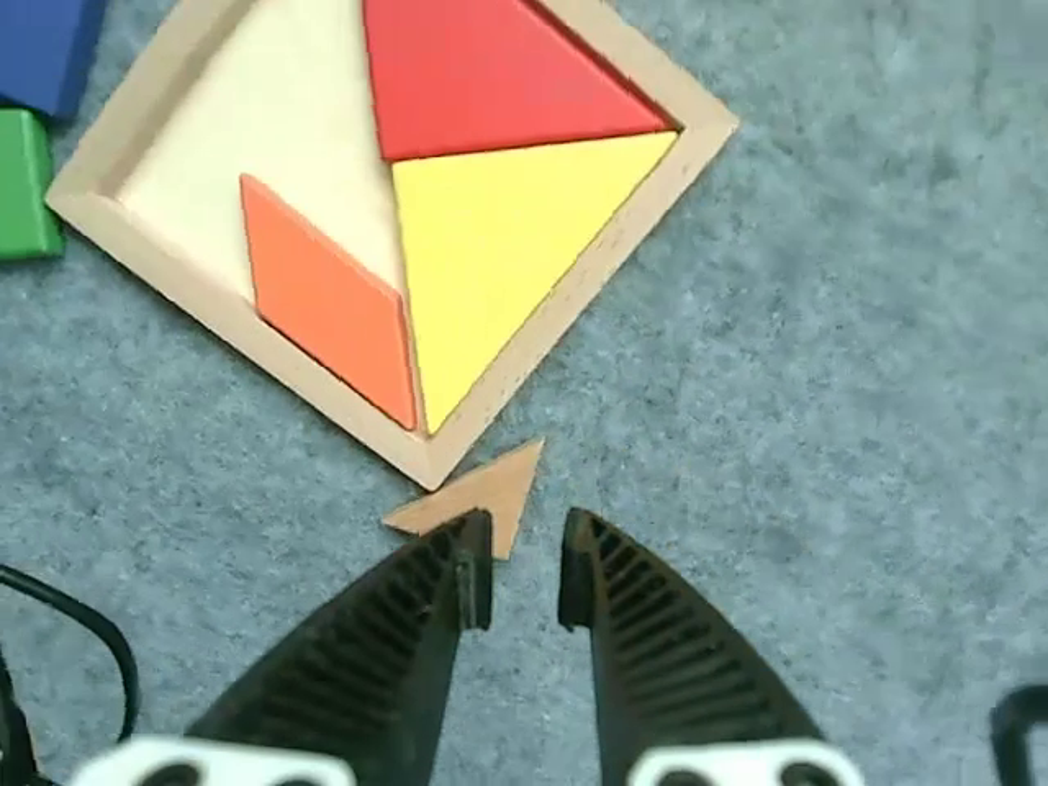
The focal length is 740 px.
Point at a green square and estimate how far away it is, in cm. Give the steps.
Position in the image: (30, 233)
Opposite edges: (31, 113), (31, 257)
Size in pixels = 257 - 113 = 144 px
Real size: about 3.5 cm
Distance = focal length * real size / size in pixels = 740 * 3.5 / 144 = 18.0 cm
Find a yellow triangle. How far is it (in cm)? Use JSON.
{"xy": [496, 225], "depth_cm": 17.9}
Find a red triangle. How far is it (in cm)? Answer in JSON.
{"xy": [470, 74], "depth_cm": 17.3}
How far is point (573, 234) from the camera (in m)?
0.179
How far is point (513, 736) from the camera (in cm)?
20.9
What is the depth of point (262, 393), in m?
0.195
